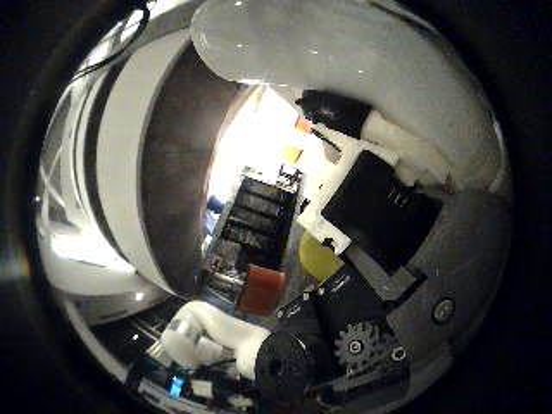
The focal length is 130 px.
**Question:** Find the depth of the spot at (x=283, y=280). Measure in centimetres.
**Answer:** 257.8cm.

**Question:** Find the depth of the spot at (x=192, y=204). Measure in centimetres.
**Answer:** 227.2cm.

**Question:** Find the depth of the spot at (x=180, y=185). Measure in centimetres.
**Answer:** 172.1cm.

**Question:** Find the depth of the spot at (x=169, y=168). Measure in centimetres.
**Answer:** 136.6cm.

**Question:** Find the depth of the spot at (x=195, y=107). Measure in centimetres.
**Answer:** 125.4cm.

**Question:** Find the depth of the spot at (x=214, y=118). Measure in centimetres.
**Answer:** 176.1cm.

